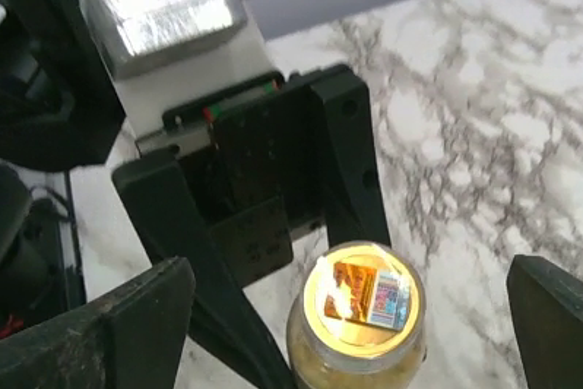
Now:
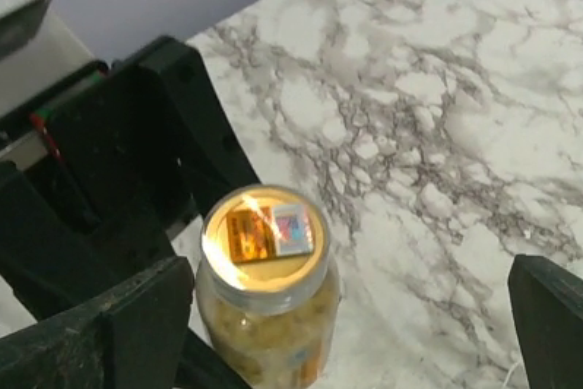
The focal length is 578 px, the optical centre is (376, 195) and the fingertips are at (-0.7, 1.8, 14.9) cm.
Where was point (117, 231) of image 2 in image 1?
[248, 223]
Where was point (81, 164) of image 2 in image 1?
[232, 163]
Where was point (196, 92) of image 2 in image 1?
[353, 127]
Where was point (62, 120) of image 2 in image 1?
[227, 123]
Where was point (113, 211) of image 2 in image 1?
[248, 206]
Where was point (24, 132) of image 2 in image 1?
[196, 119]
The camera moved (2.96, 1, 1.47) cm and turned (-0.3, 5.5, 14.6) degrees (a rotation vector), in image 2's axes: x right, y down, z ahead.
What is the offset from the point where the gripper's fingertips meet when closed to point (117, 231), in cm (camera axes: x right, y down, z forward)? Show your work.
Match in image 1: (248, 223)
Lens distortion: small
With the camera's turn undone = (248, 223) rotated by (0.3, -5.5, -14.6) degrees = (200, 260)
Shift in x = 200 − 117 = 83 px
Pixels from centre = 200 − 376 = -176 px
Depth = (focal length × move right − pixels from centre × move ahead) / shift = (578 × 2.96 − (-176) × 1.47) / 83 = (1710.88 − (-258.72)) / 83 = 1969.6 / 83 = 23.7 cm
Right of the camera = (x − centre x) × depth / focal length = (117 − 376) × 23.7 / 578 = -10.6 cm
Down from the camera = (y − centre y) × depth / focal length = (231 − 195) × 23.7 / 578 = 1.5 cm
Offset = (right, down, depth) − fingertips = (-10.6, 1.5, 23.7) − (-0.7, 1.8, 14.9) = (-9.9, -0.3, 8.8) cm
Between the fingers? no
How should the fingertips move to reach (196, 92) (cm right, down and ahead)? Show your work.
Match in image 1: (353, 127)
Lens distortion: small
With the camera's turn undone = (353, 127) rotated by (0.3, -5.5, -14.6) degrees = (281, 138)
Shift in x = 281 − 196 = 85 px
Pixels from centre = 281 − 376 = -95 px
Depth = (focal length × move right − pixels from centre × move ahead) / shift = (578 × 2.96 − (-95) × 1.47) / 85 = (1710.88 − (-139.65)) / 85 = 1850.53 / 85 = 21.8 cm
Right of the camera = (x − centre x) × depth / focal length = (196 − 376) × 21.8 / 578 = -6.8 cm
Down from the camera = (y − centre y) × depth / focal length = (92 − 195) × 21.8 / 578 = -3.9 cm
Offset = (right, down, depth) − fingertips = (-6.8, -3.9, 21.8) − (-0.7, 1.8, 14.9) = (-6.1, -5.7, 6.9) cm
Between the fingers? no
